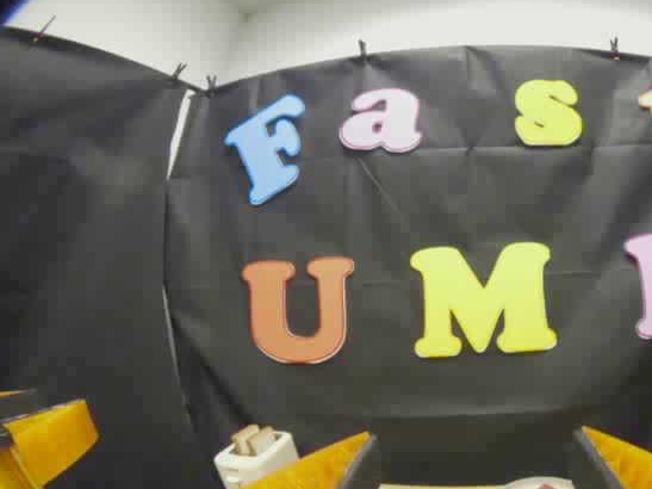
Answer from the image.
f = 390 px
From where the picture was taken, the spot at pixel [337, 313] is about 95.9 cm away.
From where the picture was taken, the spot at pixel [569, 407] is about 69.4 cm away.
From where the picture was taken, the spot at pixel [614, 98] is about 85.3 cm away.
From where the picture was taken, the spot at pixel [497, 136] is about 94.8 cm away.
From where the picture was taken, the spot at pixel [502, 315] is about 82.8 cm away.
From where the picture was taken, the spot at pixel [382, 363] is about 89.6 cm away.
